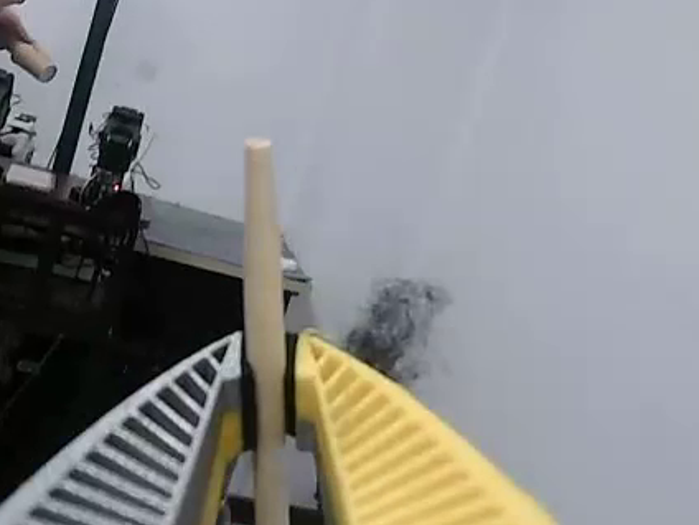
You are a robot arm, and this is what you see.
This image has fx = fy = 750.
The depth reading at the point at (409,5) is 1.94 meters.
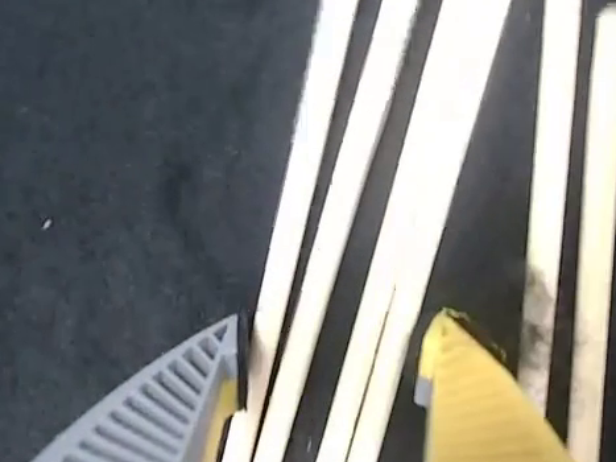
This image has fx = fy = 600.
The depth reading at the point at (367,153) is 0.12 meters.
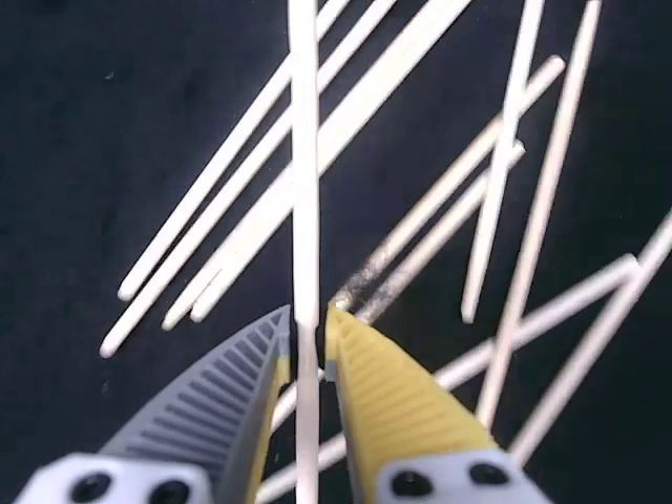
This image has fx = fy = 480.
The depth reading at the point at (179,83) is 0.16 meters.
